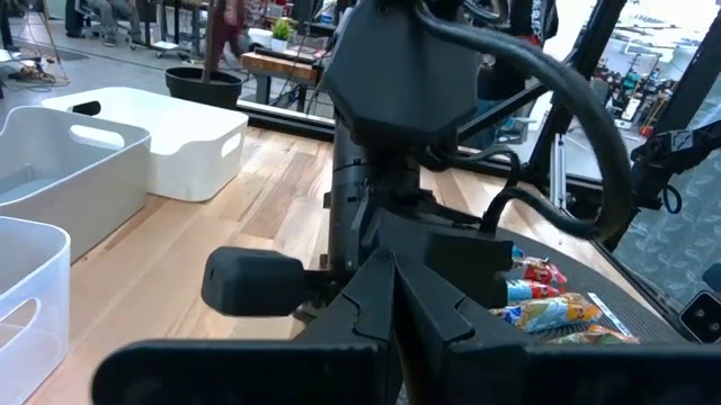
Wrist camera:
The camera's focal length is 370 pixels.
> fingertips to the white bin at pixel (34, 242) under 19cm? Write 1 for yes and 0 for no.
0
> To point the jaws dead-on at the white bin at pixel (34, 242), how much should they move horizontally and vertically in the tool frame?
left: 21.6cm and down: 4.3cm
